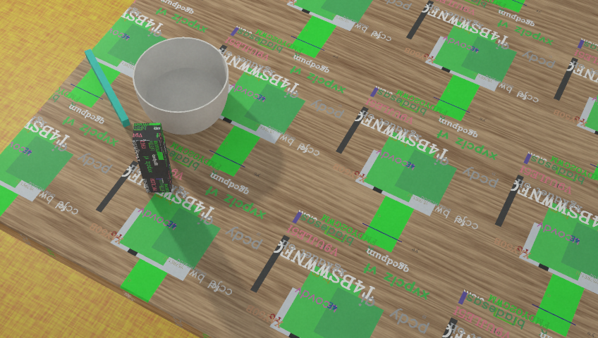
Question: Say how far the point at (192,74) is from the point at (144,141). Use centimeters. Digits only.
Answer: 21

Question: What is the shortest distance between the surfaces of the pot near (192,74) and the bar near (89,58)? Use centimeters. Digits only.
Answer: 2

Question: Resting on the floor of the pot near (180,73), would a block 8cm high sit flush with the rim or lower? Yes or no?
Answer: no

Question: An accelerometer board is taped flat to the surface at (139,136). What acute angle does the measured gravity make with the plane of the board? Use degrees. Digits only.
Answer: 90

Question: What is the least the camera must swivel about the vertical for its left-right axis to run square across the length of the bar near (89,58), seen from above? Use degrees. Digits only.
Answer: 31

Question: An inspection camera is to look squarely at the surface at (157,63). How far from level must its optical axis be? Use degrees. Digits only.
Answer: 8

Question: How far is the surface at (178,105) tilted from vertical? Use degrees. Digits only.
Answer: 90

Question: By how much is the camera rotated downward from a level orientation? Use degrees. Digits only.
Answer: 59

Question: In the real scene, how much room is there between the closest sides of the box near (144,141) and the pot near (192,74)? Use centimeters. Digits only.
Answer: 5

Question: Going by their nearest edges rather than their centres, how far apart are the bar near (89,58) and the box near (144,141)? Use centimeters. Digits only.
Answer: 8

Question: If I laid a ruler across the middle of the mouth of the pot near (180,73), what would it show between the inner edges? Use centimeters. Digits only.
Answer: 11

